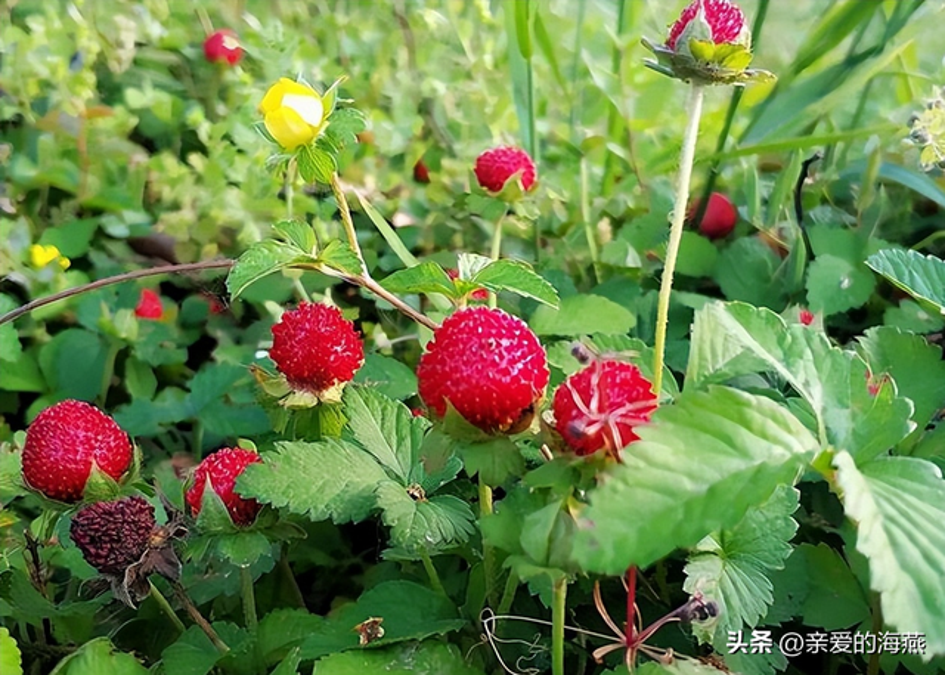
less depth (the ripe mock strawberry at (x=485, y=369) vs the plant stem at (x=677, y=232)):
ripe mock strawberry
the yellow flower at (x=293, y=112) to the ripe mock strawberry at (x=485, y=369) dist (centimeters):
4
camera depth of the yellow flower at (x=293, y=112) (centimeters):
16
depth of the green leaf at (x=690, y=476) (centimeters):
12
